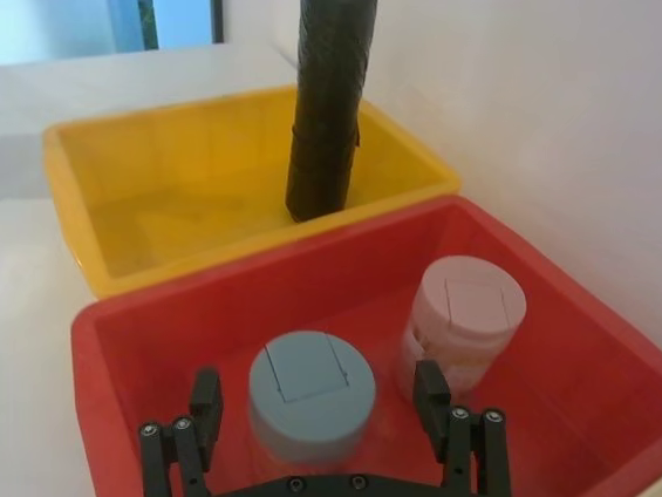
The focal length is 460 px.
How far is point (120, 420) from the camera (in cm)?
17.8
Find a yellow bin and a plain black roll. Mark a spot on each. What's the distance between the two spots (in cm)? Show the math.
Yellow bin: at (168, 192), depth ≈ 38.5 cm
Plain black roll: at (335, 26), depth ≈ 25.2 cm
Offset across the image ≈ 14.7 cm
Depth offset = 38.5 − 25.2 = 13.3 cm
Straight-line distance = √(offset across the image² + depth offset²) = √(14.7² + 13.3²) = 19.8 cm
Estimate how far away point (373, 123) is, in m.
0.364
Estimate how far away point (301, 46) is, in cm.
27.1
